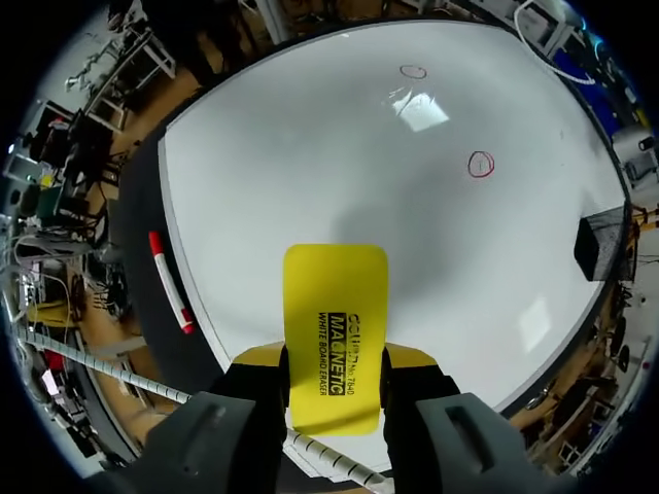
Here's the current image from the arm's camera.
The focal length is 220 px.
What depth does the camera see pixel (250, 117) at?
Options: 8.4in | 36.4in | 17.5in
8.4in
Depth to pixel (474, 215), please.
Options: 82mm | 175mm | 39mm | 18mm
175mm
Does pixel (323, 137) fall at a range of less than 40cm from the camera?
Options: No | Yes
Yes
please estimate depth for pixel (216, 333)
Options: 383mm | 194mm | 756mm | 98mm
194mm
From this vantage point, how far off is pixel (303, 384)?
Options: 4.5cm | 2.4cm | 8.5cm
8.5cm
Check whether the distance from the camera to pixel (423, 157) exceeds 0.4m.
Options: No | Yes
No
